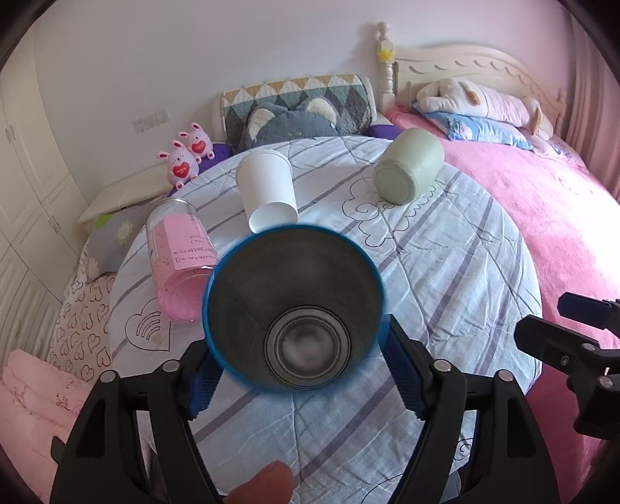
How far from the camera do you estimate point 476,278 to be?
183 mm

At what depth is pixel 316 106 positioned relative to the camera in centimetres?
81.9

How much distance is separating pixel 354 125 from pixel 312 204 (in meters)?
0.818

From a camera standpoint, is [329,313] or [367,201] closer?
[329,313]

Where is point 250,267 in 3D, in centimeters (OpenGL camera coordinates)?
(-2.3, -0.5, -10.0)

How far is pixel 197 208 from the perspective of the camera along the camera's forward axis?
1.060 ft

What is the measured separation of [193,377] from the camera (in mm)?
68

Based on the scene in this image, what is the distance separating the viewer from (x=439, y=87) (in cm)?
82.1

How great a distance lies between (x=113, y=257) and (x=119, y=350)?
953 mm

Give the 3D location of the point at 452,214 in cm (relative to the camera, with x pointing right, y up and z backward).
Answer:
(18.1, 5.1, -25.0)

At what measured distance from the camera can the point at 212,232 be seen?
10.90 inches

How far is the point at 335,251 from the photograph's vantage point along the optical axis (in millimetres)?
99

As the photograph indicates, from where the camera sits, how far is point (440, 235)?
22.9 cm

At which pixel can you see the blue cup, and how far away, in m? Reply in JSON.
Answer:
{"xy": [295, 310], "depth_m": 0.125}

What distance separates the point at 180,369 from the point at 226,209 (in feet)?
0.877

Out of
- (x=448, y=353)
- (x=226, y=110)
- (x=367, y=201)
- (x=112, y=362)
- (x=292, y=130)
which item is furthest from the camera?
(x=226, y=110)

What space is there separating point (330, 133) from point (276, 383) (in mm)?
922

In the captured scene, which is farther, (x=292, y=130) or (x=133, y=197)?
(x=133, y=197)
